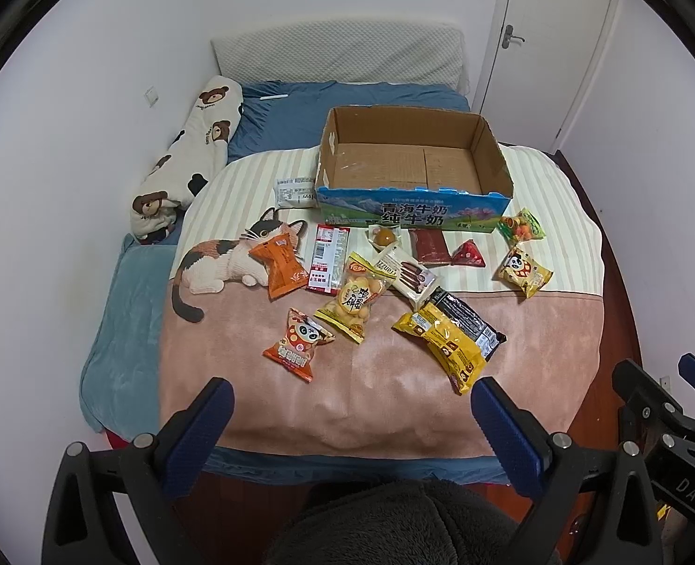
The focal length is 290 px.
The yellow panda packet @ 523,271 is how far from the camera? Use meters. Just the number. 0.450
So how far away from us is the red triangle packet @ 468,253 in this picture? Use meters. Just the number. 0.480
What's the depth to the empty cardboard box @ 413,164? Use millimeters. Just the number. 598
